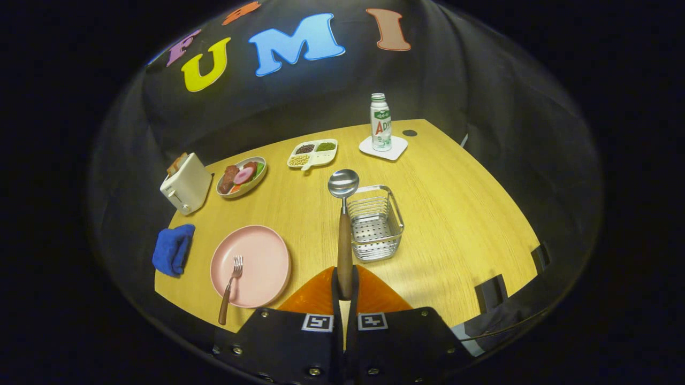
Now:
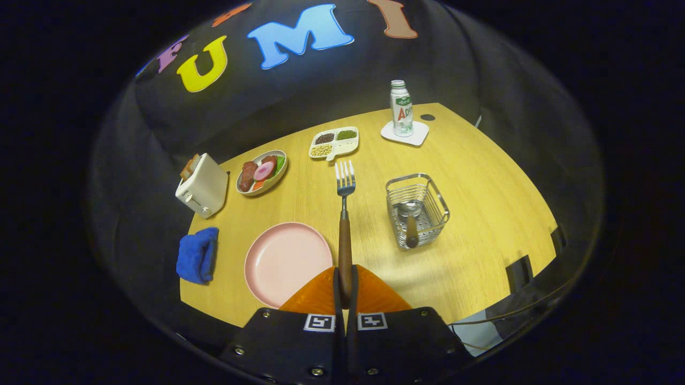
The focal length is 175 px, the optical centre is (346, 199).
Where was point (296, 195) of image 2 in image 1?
[268, 201]
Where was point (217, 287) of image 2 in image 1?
[186, 281]
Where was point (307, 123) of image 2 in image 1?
[291, 132]
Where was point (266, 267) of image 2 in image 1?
[230, 265]
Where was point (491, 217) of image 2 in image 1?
[461, 233]
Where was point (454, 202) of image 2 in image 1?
[422, 218]
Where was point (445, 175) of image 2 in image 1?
[415, 189]
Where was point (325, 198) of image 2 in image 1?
[295, 206]
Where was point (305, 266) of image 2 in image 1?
[264, 268]
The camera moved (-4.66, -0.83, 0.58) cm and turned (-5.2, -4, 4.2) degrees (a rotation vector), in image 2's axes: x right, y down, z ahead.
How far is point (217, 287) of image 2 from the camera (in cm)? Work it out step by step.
Same point in image 1: (186, 281)
Lens distortion: too large to triangulate
Depth by eye ≈ 28.9 cm
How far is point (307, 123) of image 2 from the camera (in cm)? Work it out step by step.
Same point in image 1: (291, 132)
Lens distortion: too large to triangulate
Depth by eye ≈ 64.6 cm
